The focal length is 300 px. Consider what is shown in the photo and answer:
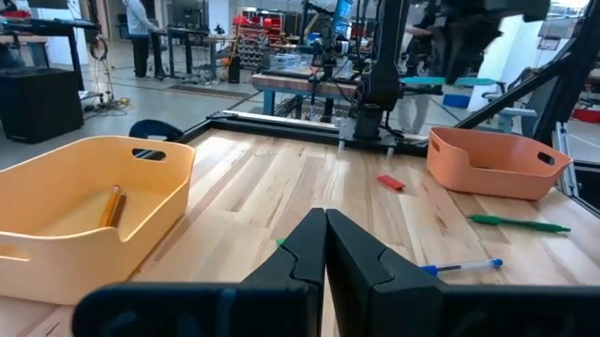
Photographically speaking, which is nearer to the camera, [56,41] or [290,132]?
[290,132]

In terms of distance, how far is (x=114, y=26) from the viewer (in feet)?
16.049

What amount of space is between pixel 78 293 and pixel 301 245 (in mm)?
248

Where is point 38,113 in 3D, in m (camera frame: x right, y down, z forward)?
(-2.246, -0.491, 2.563)

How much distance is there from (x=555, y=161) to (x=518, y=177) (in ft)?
0.287

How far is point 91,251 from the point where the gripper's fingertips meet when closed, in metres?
0.199

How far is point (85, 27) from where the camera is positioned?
334.2 centimetres

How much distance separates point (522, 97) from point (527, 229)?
1.009ft

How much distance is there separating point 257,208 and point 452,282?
246mm

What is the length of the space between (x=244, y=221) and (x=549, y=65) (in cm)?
62.0

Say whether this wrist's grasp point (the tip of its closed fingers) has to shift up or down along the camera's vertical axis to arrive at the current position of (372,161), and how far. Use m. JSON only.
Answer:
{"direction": "up", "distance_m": 0.038}

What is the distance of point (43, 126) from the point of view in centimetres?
262.8

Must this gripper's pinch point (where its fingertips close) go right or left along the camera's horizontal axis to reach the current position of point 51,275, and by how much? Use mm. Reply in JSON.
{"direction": "left", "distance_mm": 194}

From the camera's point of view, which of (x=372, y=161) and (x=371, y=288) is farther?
(x=372, y=161)

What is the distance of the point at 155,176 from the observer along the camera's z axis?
39.4cm

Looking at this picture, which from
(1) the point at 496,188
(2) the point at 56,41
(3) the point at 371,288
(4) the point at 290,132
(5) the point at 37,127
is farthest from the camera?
(2) the point at 56,41

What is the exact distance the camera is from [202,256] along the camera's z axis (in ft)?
1.020

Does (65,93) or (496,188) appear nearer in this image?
(496,188)

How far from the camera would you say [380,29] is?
1.939 feet

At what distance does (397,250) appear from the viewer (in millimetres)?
353

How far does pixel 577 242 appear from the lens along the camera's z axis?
400 mm

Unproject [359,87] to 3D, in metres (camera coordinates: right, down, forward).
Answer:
(0.126, -0.184, 0.666)

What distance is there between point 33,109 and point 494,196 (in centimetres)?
331.0

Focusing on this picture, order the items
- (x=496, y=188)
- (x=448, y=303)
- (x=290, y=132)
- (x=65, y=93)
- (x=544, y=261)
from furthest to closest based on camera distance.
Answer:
(x=65, y=93) → (x=290, y=132) → (x=496, y=188) → (x=544, y=261) → (x=448, y=303)

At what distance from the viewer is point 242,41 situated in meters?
5.096

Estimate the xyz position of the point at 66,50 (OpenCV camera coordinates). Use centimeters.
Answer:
(-263.0, -135.2, 334.6)

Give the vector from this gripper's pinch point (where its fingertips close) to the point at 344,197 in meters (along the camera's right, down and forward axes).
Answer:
(0.054, 0.021, 0.349)
